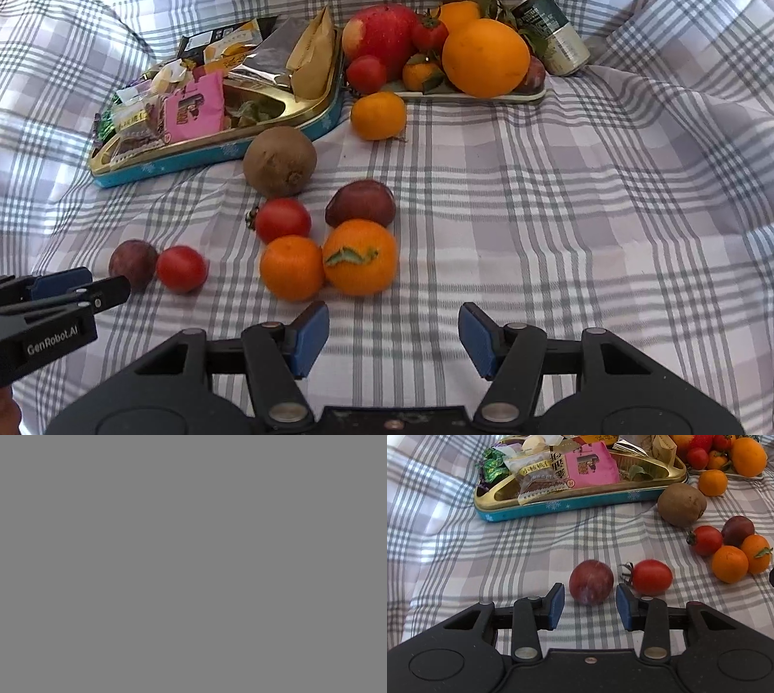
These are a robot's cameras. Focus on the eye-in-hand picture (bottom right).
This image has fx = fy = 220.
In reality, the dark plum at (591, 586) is 3.9 cm wide.
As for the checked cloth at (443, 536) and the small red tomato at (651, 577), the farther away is the checked cloth.
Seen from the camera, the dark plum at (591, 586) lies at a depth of 17.6 cm.
